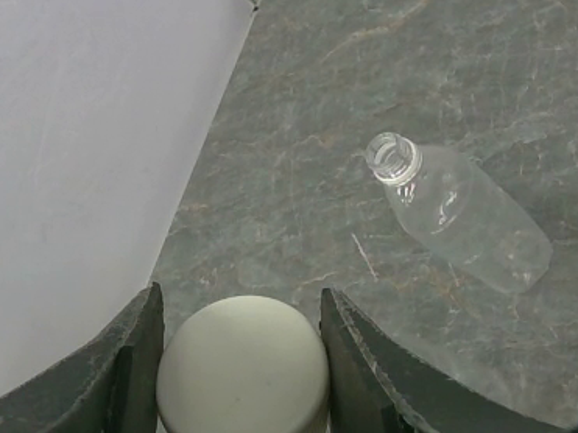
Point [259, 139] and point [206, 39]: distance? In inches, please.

10.3 inches

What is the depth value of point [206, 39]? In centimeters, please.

99.7 centimeters

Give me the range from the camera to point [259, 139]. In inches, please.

32.9 inches

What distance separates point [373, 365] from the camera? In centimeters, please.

9.7 centimeters

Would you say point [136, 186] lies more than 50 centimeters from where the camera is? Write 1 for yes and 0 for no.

1

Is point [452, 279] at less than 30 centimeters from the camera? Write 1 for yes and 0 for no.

0

